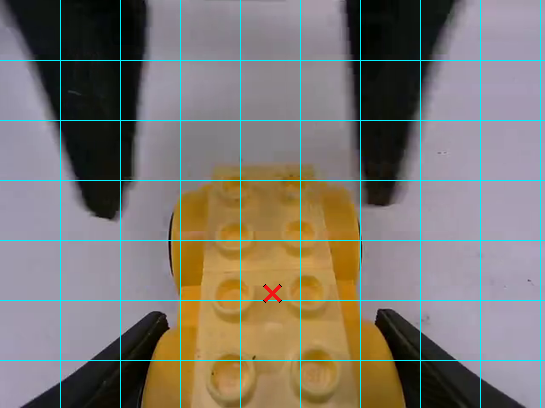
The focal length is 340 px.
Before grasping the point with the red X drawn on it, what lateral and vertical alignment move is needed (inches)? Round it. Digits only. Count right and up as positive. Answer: [+0, +1]
